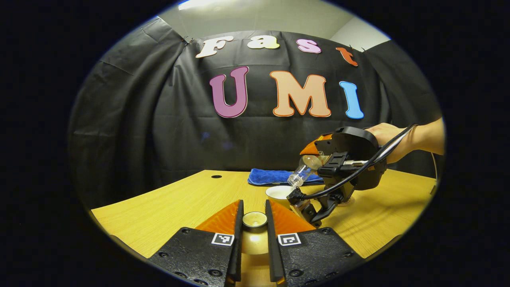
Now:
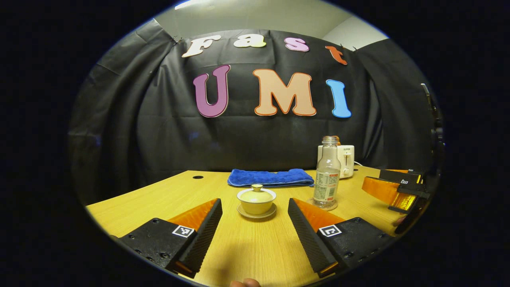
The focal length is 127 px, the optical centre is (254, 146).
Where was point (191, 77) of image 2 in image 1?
[207, 77]
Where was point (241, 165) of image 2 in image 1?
[259, 165]
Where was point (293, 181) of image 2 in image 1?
[311, 180]
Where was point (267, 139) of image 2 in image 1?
[284, 140]
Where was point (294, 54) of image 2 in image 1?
[307, 56]
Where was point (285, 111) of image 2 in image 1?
[302, 112]
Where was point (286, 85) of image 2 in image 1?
[302, 87]
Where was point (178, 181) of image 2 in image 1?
[197, 181]
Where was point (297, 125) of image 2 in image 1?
[313, 126]
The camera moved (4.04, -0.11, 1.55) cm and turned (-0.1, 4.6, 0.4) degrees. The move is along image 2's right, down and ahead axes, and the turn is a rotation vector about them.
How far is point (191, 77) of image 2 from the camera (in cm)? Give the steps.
Match in image 1: (207, 77)
Lens distortion: too large to triangulate
Depth by eye ≈ 60.3 cm
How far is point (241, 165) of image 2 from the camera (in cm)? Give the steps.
Match in image 1: (259, 165)
Lens distortion: small
With the camera's turn undone = (259, 165) rotated by (0.1, -4.6, -0.4) degrees = (249, 165)
Parallax in x = 249 - 241 = 8 px, too small to triangulate
Depth by eye ≈ 64.7 cm
